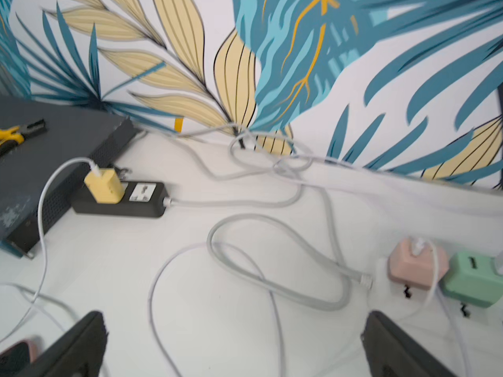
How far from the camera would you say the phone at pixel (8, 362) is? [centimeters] 29.0 cm.
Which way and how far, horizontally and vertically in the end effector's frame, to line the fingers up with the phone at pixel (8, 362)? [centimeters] 24.7 cm left and 21.4 cm down.
